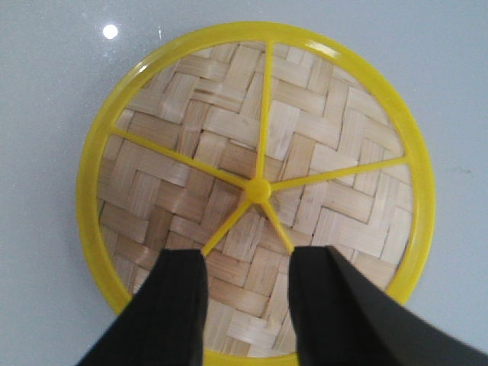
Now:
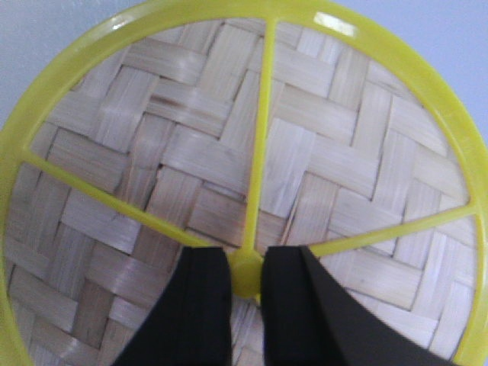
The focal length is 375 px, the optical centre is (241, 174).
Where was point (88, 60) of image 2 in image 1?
[155, 69]
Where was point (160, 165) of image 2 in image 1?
[202, 130]
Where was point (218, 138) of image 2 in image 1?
[238, 112]
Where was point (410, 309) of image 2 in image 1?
[367, 223]
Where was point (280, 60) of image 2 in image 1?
[275, 66]
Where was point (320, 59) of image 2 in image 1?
[300, 64]
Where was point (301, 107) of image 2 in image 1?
[289, 93]
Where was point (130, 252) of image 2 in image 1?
[184, 185]
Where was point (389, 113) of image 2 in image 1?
[346, 97]
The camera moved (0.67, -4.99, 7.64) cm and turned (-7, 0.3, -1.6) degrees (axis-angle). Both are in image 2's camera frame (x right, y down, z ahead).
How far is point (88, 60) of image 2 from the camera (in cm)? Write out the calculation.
Match in image 1: (155, 69)
Lens distortion: small
With the camera's turn undone = (155, 69) rotated by (7, -0.3, 1.6) degrees = (153, 15)
Parallax in x = 153 − 88 = 65 px
Pixels from centre = 153 − 241 = -88 px
Depth = (focal length × move right − pixels from centre × move ahead) / parallax = (375 × 0.67 − (-88) × 7.64) / 65 = (251.25 − (-672.32)) / 65 = 923.57 / 65 = 14.2 cm
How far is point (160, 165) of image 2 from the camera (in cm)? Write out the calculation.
Match in image 1: (202, 130)
Lens distortion: small
With the camera's turn undone = (202, 130) rotated by (7, -0.3, 1.6) degrees = (201, 81)
Parallax in y = 81 − 165 = -84 px
Pixels from centre = 81 − 174 = -93 px
Depth = (focal length × move down − pixels from centre × move ahead) / parallax = (375 × (-4.99) − (-93) × 7.64) / (-84) = (-1871.25 − (-710.52)) / (-84) = -1160.73 / (-84) = 13.8 cm
